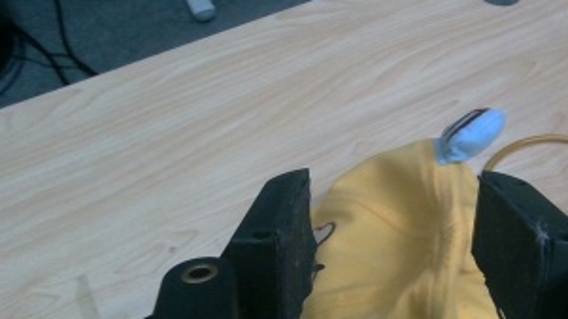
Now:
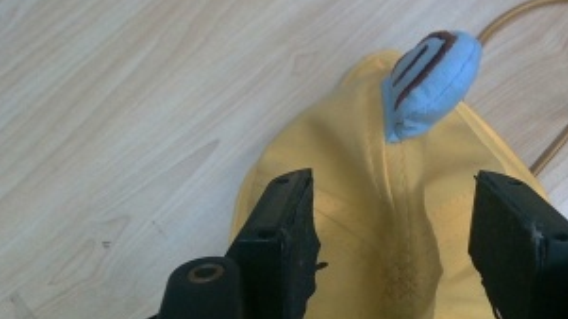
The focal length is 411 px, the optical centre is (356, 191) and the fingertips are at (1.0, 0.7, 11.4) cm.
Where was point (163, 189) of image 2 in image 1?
[231, 216]
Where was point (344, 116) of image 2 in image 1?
[406, 153]
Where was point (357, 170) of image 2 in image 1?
[412, 184]
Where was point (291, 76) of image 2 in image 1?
[351, 155]
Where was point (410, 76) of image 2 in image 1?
[458, 125]
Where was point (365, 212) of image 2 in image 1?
[412, 215]
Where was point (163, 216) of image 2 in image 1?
[225, 236]
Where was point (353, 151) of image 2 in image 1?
[411, 170]
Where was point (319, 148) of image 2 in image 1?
[382, 175]
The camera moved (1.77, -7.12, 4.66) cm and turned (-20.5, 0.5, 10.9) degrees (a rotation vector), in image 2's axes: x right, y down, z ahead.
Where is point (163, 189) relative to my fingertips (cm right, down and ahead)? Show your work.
In image 1: (231, 216)
Lens distortion: small
Corrected for the turn = (231, 216) rotated by (20.5, -0.5, -10.9) degrees = (216, 91)
Parallax in y = 91 - 189 = -98 px
Pixels from centre = 91 - 191 = -100 px
Depth = (focal length * move down - pixels from centre * move ahead) / parallax = (411 * (-7.12) - (-100) * 4.66) / (-98) = (-2926.32 - (-466)) / (-98) = -2460.32 / (-98) = 25.1 cm
Right of the camera = (x - centre x) * depth / focal length = (163 - 356) * 25.1 / 411 = -11.8 cm
Down from the camera = (y - centre y) * depth / focal length = (189 - 191) * 25.1 / 411 = -0.1 cm
From the fingertips = (right, down, depth) - fingertips = (-11.8, -0.1, 25.1) - (1.0, 0.7, 11.4) = (-12.8, -0.8, 13.7) cm
Is that point where the fingertips would close? no
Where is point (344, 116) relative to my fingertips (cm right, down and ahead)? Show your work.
In image 1: (406, 153)
Lens distortion: small
Corrected for the turn = (406, 153) rotated by (20.5, -0.5, -10.9) degrees = (384, -16)
Parallax in y = -16 - 116 = -132 px
Pixels from centre = -16 - 191 = -207 px
Depth = (focal length * move down - pixels from centre * move ahead) / parallax = (411 * (-7.12) - (-207) * 4.66) / (-132) = (-2926.32 - (-964.62)) / (-132) = -1961.7 / (-132) = 14.9 cm
Right of the camera = (x - centre x) * depth / focal length = (344 - 356) * 14.9 / 411 = -0.4 cm
Down from the camera = (y - centre y) * depth / focal length = (116 - 191) * 14.9 / 411 = -2.7 cm
From the fingertips = (right, down, depth) - fingertips = (-0.4, -2.7, 14.9) - (1.0, 0.7, 11.4) = (-1.4, -3.4, 3.5) cm
Is that point where the fingertips would close? no
